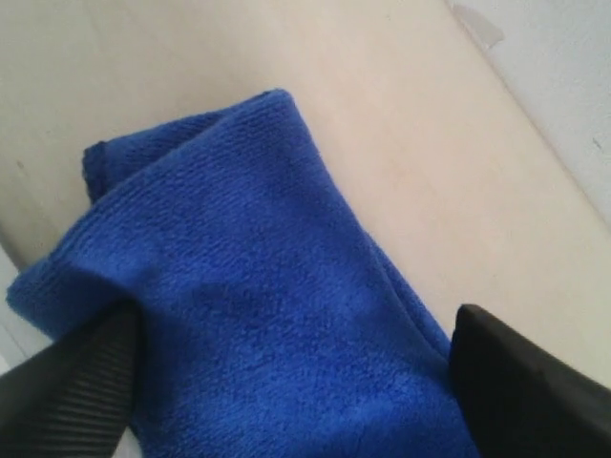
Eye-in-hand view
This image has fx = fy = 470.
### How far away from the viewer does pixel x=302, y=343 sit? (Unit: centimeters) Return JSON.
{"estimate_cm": 10.7}

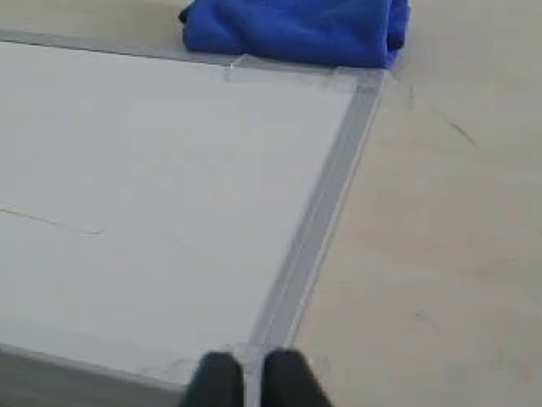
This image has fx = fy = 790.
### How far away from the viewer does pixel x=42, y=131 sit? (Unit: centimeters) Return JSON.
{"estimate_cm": 48.9}

